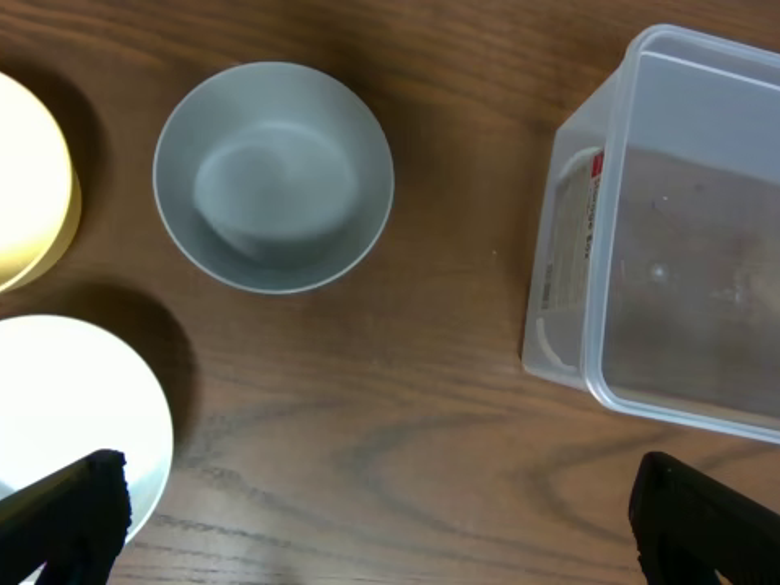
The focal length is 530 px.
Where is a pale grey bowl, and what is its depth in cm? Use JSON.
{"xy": [273, 164], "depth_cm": 31.1}
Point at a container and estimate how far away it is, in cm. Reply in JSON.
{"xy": [702, 319], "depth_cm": 34.5}
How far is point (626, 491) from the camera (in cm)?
32.7
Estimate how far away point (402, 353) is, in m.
0.314
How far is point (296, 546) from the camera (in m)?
0.294
